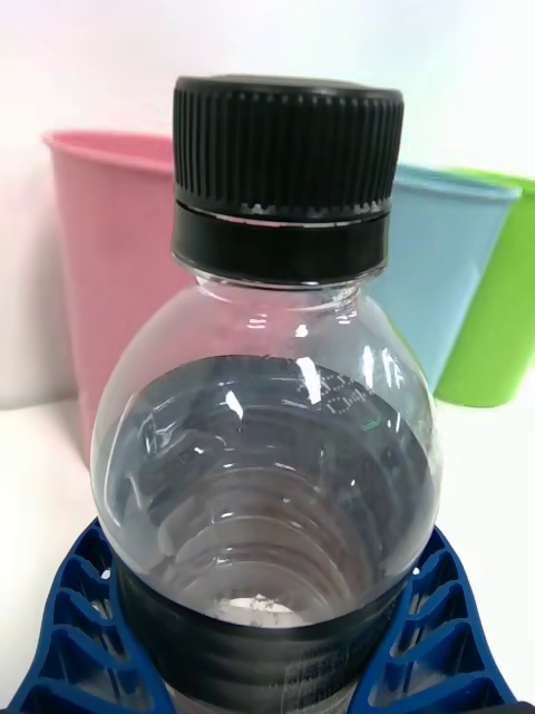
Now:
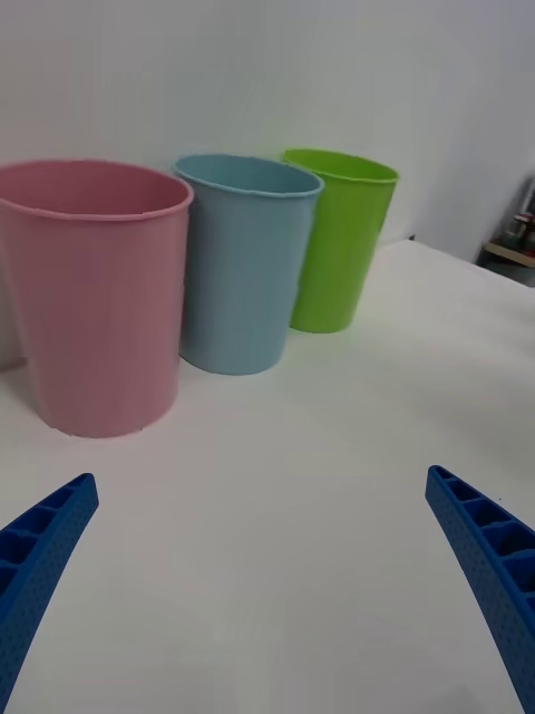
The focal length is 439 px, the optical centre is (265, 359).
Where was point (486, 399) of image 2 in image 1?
out of view
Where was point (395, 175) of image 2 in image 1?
out of view
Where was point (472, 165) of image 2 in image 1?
out of view
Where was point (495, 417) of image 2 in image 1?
out of view
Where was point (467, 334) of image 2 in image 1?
out of view
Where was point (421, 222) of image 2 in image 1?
out of view
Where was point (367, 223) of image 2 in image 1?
out of view
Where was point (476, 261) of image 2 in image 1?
out of view
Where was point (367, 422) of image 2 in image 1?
out of view
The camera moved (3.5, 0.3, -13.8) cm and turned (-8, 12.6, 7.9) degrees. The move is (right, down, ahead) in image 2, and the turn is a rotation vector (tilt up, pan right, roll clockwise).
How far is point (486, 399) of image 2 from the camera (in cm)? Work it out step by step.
In image 1: out of view, so can't triangulate
Depth ≈ 55.4 cm
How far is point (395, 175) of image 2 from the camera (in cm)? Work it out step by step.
In image 1: out of view, so can't triangulate
Depth ≈ 57.7 cm
